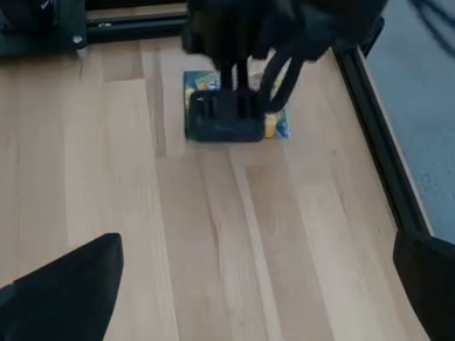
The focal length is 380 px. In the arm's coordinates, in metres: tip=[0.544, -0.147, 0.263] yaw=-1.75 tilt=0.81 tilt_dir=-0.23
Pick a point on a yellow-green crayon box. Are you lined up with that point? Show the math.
Yellow-green crayon box: pixel (276, 130)
Where the gripper would land if lowered vertically: (218, 336)
Error right in the image ~ 0.062 m
Error up in the image ~ 0.218 m
Image right, in the arm's axes = (cos(yaw), sin(yaw)) = (cos(-1.75), sin(-1.75)) = (-0.178, -0.984)
Image up, in the arm's axes = (-sin(yaw), cos(yaw)) = (0.984, -0.178)
Move = error right * image right + error up * image up = 0.062 * (-0.178, -0.984) + 0.218 * (0.984, -0.178) = (0.203, -0.100) m
Target = tip + move = (0.544, -0.147) + (0.203, -0.100) = (0.747, -0.247) m
Length of the move = sqrt(0.203**2 + (-0.100)**2) = 0.226 m
Lined up (within 0.02 m)? 0.226 >= 0.02, so no
